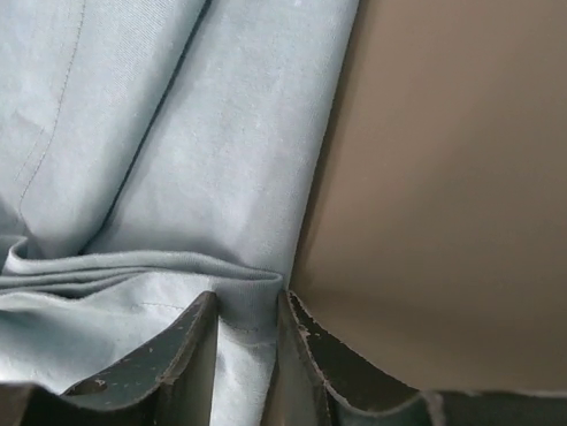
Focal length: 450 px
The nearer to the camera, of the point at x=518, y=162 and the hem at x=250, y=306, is the point at x=518, y=162.
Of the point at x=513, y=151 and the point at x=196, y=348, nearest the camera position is the point at x=196, y=348.
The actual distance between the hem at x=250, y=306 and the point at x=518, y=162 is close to 8.5cm.
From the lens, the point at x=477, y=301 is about 12.5cm away.
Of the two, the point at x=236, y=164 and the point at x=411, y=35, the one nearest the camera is the point at x=411, y=35.
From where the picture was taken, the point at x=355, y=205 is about 13.7cm away.
